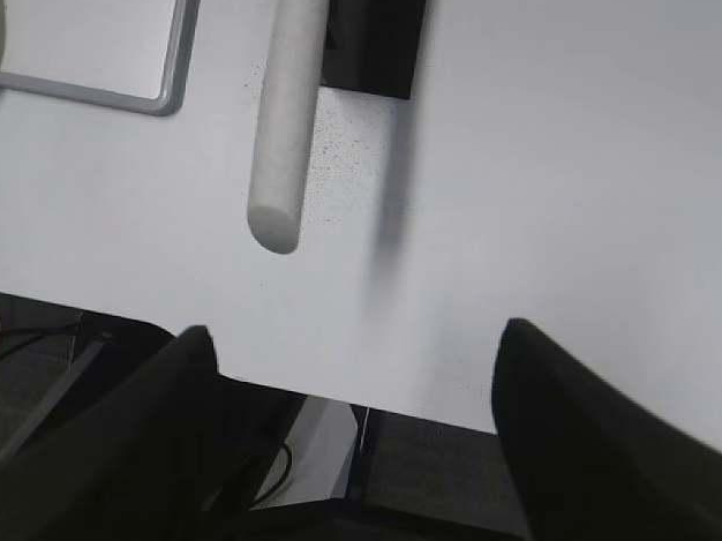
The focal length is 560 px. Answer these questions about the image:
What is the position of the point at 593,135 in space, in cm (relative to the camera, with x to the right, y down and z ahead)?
(13.3, -7.7, 32.2)

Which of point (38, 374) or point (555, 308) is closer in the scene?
point (555, 308)

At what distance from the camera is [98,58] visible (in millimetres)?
334

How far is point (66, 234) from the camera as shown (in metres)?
0.35

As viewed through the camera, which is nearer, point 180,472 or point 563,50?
point 180,472

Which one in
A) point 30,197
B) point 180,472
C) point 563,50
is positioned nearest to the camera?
point 180,472

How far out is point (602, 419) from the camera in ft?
0.27

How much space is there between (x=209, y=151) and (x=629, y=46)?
0.25 metres

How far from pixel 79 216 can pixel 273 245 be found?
7.86 inches

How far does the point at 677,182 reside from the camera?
1.053 feet

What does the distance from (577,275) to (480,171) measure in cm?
8.2

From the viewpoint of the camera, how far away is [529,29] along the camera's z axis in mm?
321

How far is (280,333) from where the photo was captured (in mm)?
345

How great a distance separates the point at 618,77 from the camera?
12.56 inches

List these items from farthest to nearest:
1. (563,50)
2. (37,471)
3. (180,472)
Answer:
(563,50) > (180,472) > (37,471)

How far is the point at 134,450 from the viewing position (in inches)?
3.17

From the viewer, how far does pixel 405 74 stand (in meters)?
0.33

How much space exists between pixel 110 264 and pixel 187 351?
27.4 centimetres

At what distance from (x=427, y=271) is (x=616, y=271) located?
0.355 feet

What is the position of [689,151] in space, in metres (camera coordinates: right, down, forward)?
(0.185, -0.067, 0.319)

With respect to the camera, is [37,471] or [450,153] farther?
[450,153]

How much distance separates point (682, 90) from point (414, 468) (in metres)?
0.90

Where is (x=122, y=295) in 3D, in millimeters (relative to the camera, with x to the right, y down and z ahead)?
(-146, 15, 350)
